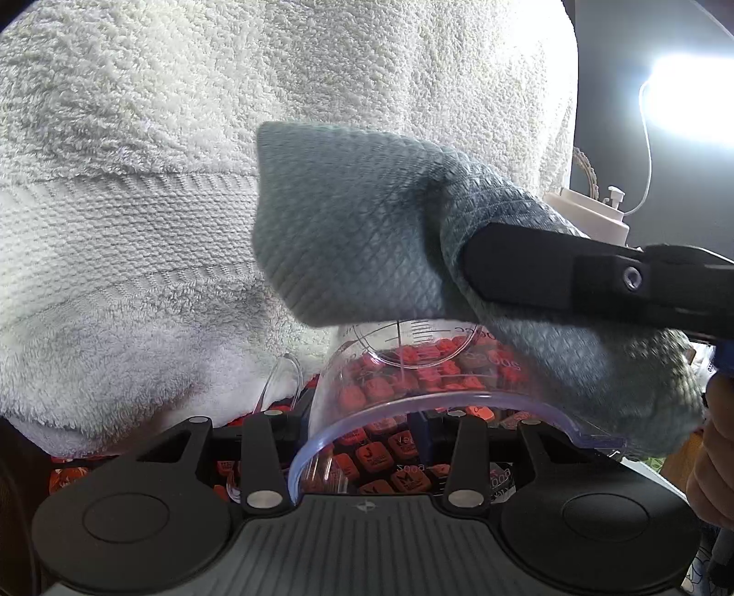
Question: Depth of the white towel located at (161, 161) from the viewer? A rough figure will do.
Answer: Maybe 11 centimeters.

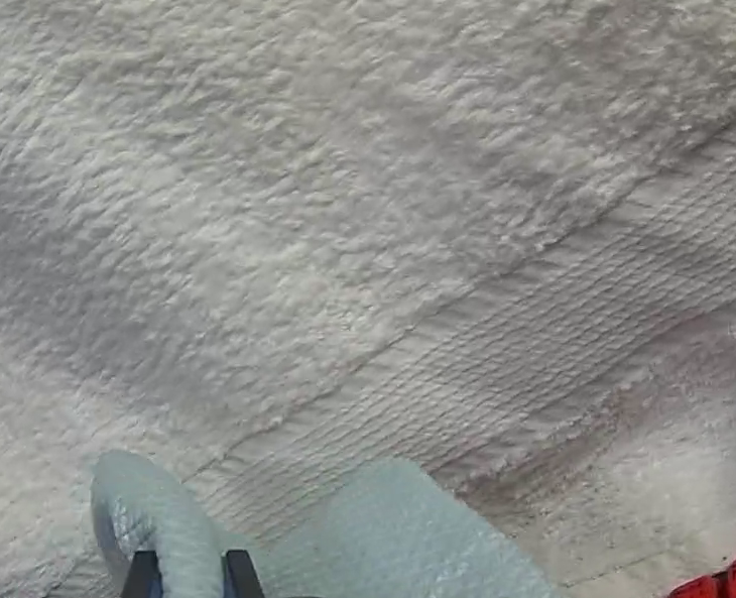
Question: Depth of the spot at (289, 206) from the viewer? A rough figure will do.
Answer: Maybe 20 centimeters.

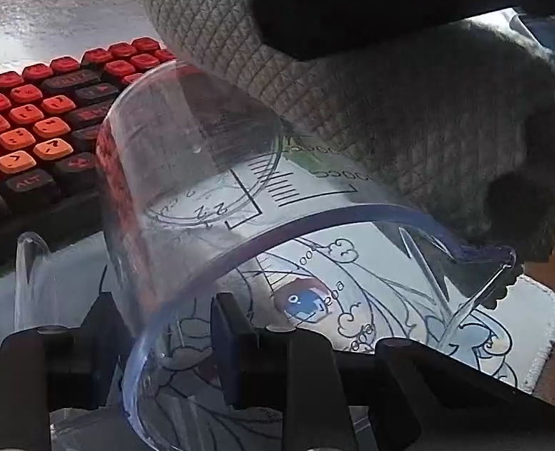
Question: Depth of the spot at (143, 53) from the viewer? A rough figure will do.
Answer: Maybe 34 centimeters.

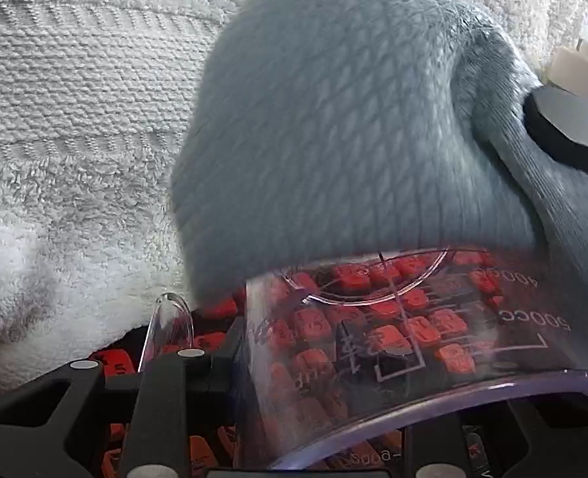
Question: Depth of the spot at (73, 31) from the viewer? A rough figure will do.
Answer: Maybe 12 centimeters.

